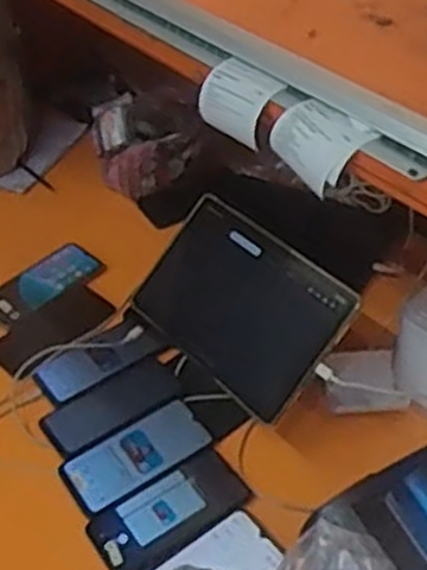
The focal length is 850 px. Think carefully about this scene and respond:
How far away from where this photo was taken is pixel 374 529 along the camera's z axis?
0.82m

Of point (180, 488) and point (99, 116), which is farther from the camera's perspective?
point (99, 116)

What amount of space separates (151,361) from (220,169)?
362mm

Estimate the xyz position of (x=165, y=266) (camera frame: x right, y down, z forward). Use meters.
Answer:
(-0.060, -0.024, 1.052)

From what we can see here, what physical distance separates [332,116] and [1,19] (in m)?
0.66

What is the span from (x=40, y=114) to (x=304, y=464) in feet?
2.41

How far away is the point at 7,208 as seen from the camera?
1.31 metres

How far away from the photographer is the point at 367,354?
1.02 meters

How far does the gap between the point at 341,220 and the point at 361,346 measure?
0.866 feet

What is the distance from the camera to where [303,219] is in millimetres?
1271

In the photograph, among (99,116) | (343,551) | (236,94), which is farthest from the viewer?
(99,116)

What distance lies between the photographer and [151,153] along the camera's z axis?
1.27 meters

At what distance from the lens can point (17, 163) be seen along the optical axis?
4.495 ft

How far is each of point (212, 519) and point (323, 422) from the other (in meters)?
0.17

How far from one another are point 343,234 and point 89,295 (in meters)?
0.38

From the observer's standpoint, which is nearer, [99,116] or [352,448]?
[352,448]

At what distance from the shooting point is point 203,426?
1001 mm

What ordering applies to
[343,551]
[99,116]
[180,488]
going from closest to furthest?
[343,551], [180,488], [99,116]

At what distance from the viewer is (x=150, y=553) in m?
0.88

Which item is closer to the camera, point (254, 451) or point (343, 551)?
point (343, 551)

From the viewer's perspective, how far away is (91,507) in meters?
0.91

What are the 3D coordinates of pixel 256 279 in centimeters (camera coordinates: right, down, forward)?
(4.9, -0.8, 99.6)

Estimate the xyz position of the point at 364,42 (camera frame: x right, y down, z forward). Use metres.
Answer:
(0.151, -0.243, 0.840)
